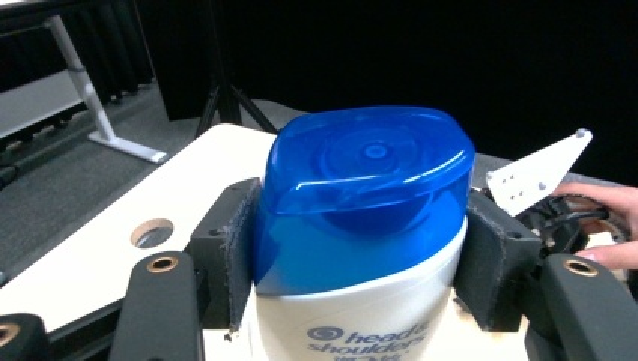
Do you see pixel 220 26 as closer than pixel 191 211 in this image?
No

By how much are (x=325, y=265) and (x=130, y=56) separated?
7.866 feet

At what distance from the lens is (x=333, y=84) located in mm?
1226

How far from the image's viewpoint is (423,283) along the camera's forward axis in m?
0.075

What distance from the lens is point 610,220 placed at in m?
0.282

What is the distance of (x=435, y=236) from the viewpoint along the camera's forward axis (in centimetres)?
7.2

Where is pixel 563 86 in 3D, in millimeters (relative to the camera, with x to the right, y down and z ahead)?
(610, -235, 808)

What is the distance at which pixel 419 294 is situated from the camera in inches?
2.98

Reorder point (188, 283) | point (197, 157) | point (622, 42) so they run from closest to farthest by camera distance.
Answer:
point (188, 283) → point (197, 157) → point (622, 42)

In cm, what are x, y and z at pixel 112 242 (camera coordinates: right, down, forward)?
(-24.2, 7.3, 37.9)

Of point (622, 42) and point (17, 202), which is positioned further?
point (17, 202)

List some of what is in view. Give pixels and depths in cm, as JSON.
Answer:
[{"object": "blue cap", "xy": [361, 187], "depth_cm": 6.5}]

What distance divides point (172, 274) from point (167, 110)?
5.490ft

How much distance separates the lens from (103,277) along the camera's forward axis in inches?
13.54

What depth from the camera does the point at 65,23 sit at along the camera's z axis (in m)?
1.645

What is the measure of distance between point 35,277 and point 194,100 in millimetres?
1353

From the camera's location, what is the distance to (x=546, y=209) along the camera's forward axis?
0.268 metres

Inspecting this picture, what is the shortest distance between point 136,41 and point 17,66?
0.688 metres
